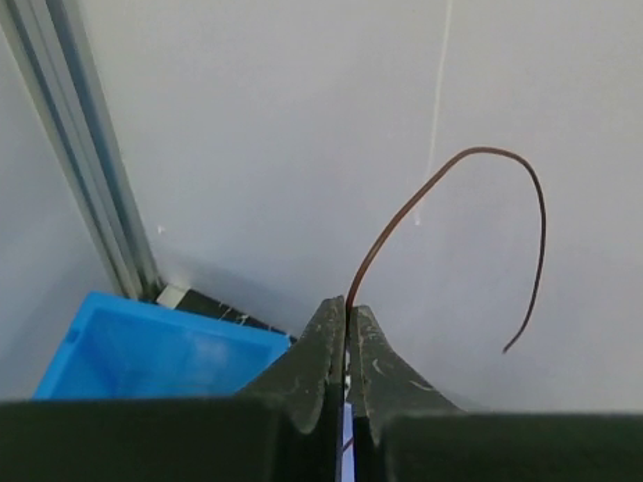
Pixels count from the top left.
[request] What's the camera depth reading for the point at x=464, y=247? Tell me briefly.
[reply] Approximately 12.4 in.
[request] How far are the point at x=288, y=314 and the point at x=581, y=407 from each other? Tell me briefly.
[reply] Around 10.0 in.
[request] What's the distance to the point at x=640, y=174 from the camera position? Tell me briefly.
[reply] Depth: 8.9 in.
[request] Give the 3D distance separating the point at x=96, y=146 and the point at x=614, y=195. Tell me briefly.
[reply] Just about 13.1 in.
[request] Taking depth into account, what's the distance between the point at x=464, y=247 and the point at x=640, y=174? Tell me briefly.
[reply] Approximately 4.3 in.
